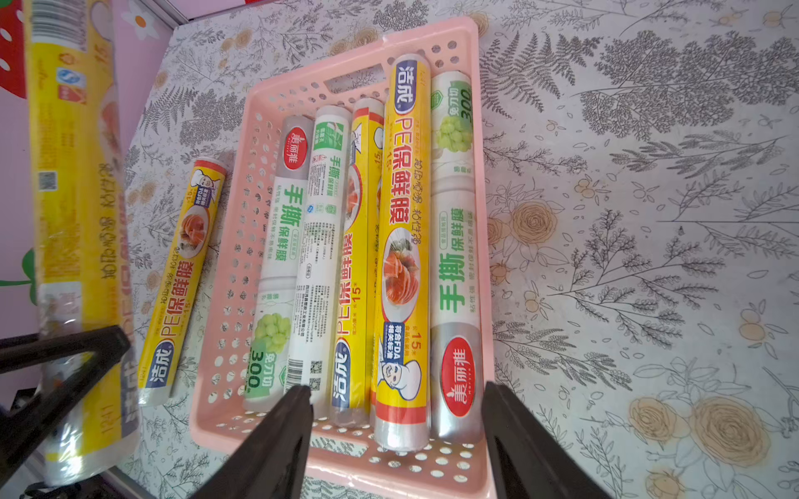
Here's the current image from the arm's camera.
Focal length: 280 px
To center the basket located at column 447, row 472 on the gripper's axis, what sideways and vertical motion is required in cm? A rough figure will do. Positive means right and up. Answer: (3, -12)
Along the line the hand is pointing, how far ahead of the fingertips does the basket lie in cm? A rough figure will do. Answer: 4
Is the PE-marked yellow roll located at column 403, row 246 on the gripper's line, within 2.5 centimetres? Answer: Yes.
